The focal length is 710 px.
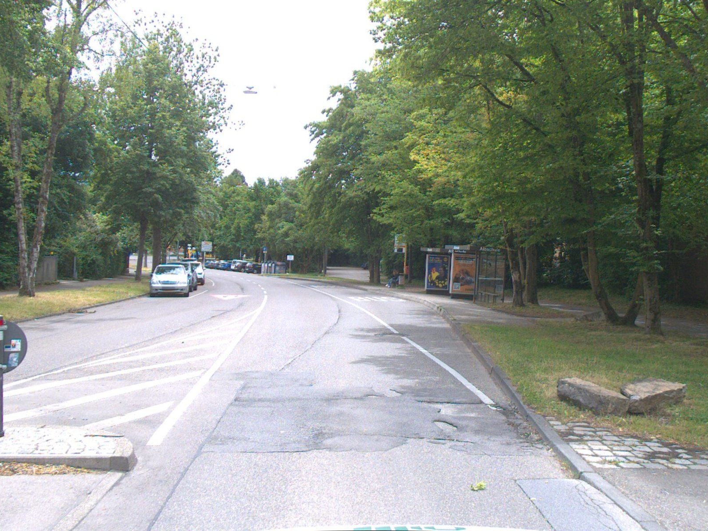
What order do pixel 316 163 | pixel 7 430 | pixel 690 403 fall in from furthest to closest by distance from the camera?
pixel 316 163, pixel 690 403, pixel 7 430

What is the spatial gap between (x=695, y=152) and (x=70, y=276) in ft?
114

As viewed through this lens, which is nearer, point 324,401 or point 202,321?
point 324,401

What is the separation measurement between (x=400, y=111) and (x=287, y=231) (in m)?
31.6

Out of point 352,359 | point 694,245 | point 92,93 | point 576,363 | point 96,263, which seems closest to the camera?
point 576,363

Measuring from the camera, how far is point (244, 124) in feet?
160

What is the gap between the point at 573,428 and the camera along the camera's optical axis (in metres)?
6.71

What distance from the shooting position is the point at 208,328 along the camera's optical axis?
1728 centimetres

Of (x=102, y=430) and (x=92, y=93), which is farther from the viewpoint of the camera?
(x=92, y=93)

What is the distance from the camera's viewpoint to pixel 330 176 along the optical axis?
5536 centimetres

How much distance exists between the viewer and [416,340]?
15134mm

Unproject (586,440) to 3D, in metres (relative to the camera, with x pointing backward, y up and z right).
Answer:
(-6.25, -1.47, 2.05)

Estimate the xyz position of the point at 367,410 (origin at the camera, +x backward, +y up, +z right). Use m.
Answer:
(-7.57, -1.46, 0.15)

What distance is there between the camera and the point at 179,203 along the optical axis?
40.1 meters

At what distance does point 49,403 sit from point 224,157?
4192 centimetres

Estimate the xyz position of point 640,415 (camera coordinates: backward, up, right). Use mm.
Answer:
(-6990, -1412, 2834)

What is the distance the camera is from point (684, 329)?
64.4 feet

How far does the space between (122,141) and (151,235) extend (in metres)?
13.1

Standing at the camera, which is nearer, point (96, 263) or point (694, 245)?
point (694, 245)

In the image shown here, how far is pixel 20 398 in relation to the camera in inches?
316

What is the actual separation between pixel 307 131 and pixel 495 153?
124ft

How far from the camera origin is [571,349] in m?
12.6

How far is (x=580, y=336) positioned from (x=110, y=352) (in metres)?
10.1
